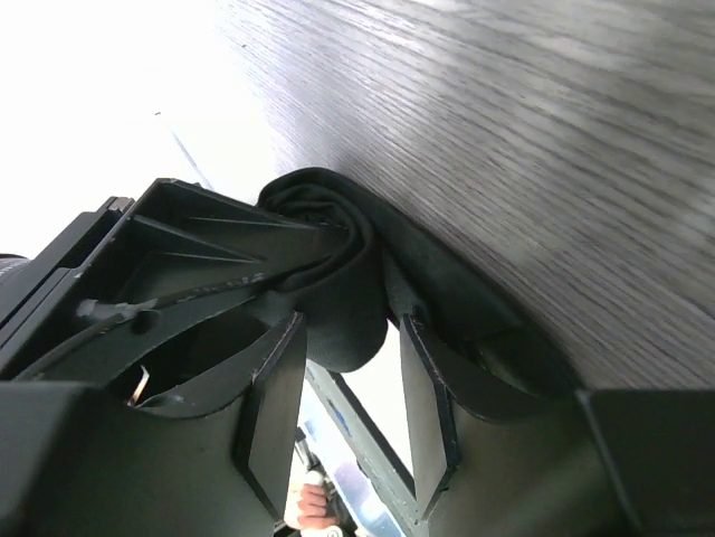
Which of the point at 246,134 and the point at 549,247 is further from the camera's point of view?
the point at 246,134

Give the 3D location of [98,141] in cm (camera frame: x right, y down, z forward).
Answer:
(-43.2, -21.0, 71.9)

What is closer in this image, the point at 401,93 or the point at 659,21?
the point at 659,21

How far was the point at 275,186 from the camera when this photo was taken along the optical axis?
182 mm

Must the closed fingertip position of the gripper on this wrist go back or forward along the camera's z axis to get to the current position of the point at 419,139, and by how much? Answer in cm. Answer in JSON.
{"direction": "back", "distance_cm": 2.8}

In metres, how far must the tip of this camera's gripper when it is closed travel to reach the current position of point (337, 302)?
0.008

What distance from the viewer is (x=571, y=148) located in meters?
0.081

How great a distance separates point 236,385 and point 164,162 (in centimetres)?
82.4

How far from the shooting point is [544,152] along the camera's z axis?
87 mm

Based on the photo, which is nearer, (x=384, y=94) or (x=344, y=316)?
(x=384, y=94)

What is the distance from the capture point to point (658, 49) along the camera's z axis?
0.062 m

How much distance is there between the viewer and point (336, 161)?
0.177 m

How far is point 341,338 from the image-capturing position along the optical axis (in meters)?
0.161

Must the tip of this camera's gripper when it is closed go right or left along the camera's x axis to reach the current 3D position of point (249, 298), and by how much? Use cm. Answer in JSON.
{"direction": "left", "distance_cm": 3.4}

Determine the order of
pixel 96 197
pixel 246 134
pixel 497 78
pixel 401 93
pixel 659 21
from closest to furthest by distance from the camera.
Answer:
1. pixel 659 21
2. pixel 497 78
3. pixel 401 93
4. pixel 246 134
5. pixel 96 197

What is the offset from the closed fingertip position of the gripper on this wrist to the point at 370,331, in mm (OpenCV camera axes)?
(7, 6, 19)

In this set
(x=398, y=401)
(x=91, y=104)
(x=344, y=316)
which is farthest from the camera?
(x=91, y=104)

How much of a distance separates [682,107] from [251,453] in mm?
87

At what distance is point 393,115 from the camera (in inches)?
5.01

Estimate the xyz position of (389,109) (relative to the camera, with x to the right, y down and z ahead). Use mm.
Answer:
(9, -46, 128)

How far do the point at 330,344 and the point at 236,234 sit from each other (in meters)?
0.054

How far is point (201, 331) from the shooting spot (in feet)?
0.599

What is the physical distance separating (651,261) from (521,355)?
0.050 m

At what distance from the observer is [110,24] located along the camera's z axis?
24.27 inches

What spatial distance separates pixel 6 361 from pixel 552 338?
0.457 feet

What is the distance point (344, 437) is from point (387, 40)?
0.407 m

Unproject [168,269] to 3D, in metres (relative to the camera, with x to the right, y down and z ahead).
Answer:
(-0.068, 0.000, 0.154)
